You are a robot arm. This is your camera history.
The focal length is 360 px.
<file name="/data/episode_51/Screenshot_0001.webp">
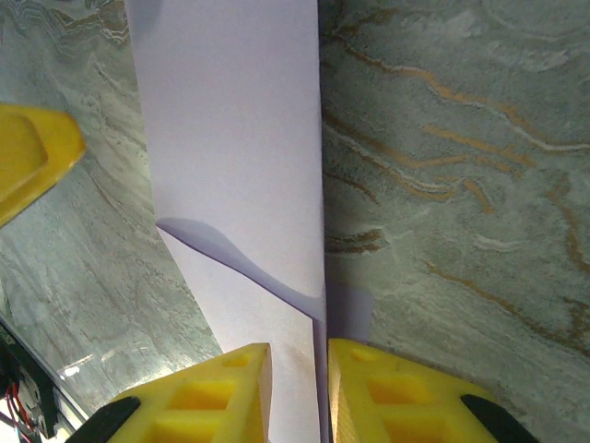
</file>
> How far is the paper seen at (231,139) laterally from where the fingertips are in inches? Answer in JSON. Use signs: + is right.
{"right_in": -0.9}
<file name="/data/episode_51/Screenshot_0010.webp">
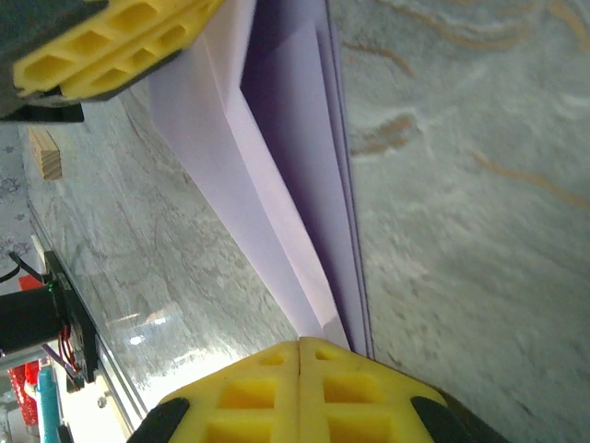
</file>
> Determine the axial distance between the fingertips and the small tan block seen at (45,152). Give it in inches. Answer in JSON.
{"value_in": 9.6}
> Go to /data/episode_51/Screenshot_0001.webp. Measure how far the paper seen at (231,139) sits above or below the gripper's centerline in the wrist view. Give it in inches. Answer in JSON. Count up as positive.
{"up_in": 1.8}
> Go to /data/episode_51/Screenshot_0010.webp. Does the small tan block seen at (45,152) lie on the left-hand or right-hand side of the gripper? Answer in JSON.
{"value": "left"}
